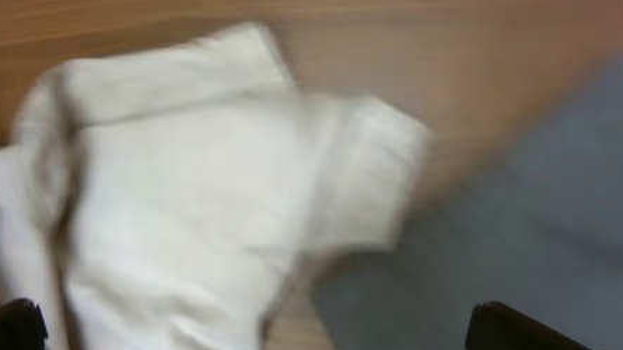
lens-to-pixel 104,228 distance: 34 centimetres.
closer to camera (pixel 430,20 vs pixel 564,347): Pixel 564,347.
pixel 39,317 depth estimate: 9 centimetres.
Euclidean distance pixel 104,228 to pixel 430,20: 28 centimetres.
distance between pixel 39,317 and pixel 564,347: 10 centimetres.
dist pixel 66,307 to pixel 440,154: 30 centimetres.
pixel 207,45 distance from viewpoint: 33 centimetres.
